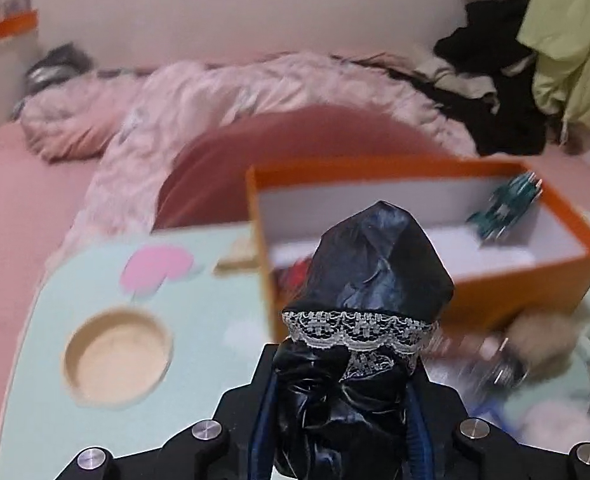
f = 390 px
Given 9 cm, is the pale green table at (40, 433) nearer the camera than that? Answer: No
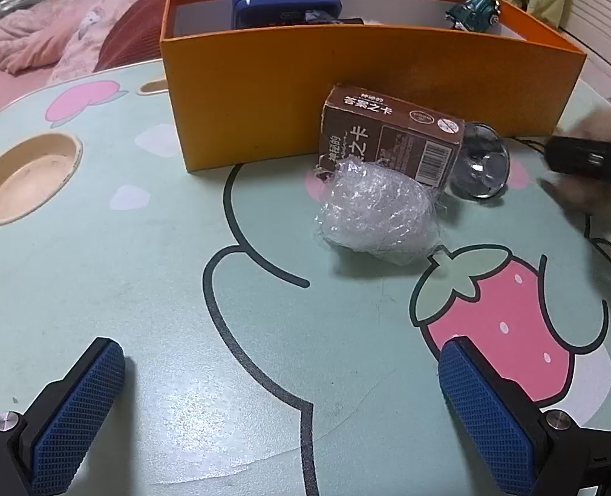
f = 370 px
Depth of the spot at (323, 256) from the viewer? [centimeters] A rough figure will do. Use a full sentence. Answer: From the lens, the spot at (323, 256) is about 14 cm away.
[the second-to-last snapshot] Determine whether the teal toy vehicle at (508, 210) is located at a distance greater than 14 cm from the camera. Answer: Yes
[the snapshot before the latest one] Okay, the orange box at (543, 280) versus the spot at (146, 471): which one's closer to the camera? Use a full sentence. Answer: Of the orange box at (543, 280) and the spot at (146, 471), nearest the camera position is the spot at (146, 471).
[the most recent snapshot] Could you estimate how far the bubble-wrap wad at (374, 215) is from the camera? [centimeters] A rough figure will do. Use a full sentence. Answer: Along the camera's viewing axis, the bubble-wrap wad at (374, 215) is 12 cm out.
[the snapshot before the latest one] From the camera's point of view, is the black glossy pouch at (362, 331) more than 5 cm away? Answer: Yes
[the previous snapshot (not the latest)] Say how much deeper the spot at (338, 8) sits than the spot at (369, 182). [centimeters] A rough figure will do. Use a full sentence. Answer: The extra depth of the spot at (338, 8) over the spot at (369, 182) is 92 cm.
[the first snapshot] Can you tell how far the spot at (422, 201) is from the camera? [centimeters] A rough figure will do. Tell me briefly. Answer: The depth of the spot at (422, 201) is 31 cm.
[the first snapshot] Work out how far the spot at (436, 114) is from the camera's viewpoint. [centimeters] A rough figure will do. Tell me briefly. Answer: The depth of the spot at (436, 114) is 98 cm.
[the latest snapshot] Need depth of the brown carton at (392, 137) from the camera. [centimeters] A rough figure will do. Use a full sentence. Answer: The brown carton at (392, 137) has a depth from the camera of 13 cm.
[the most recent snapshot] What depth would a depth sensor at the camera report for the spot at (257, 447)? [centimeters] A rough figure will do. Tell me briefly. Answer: The depth of the spot at (257, 447) is 10 cm.
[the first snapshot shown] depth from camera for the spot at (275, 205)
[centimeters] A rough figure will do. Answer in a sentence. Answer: The distance from the camera to the spot at (275, 205) comes out to 28 cm.
